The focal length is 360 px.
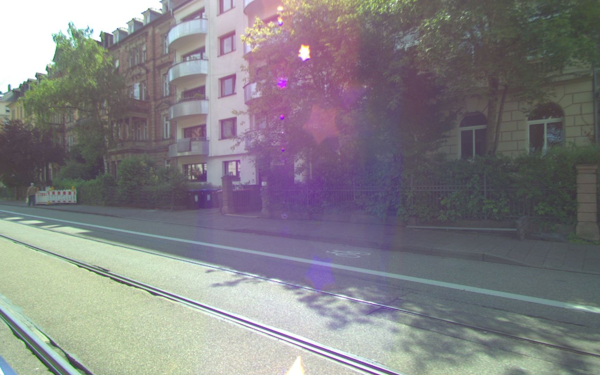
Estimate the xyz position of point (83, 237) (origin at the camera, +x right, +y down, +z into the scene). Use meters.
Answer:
(-6.24, 1.42, 10.07)

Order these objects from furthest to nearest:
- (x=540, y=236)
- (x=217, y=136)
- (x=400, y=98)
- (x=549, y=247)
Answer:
(x=217, y=136)
(x=400, y=98)
(x=540, y=236)
(x=549, y=247)

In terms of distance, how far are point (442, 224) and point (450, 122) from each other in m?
2.87

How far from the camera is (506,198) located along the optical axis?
9.52 m

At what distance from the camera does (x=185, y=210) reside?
19.7 m

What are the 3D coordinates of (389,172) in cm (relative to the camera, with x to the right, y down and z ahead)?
(283, -45, 1165)

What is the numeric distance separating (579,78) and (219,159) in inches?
785

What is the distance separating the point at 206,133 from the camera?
85.2 ft

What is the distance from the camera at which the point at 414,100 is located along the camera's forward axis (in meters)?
10.0

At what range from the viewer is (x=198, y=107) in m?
25.5

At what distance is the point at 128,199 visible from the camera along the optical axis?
22.1 m

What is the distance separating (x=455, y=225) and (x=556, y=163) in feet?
8.98

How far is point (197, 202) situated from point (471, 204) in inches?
555

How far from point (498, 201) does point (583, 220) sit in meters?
1.74

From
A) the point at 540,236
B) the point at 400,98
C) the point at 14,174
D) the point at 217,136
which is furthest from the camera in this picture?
the point at 14,174

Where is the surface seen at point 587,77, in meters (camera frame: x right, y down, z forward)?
(9.99, -3.73, 13.09)

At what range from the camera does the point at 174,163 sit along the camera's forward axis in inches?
1147

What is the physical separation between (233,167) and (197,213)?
32.7 feet

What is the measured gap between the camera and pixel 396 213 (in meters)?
11.4

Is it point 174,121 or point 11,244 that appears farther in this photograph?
point 174,121

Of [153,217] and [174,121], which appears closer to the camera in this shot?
[153,217]

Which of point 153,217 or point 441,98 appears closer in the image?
point 441,98

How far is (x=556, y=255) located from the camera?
7.40 m
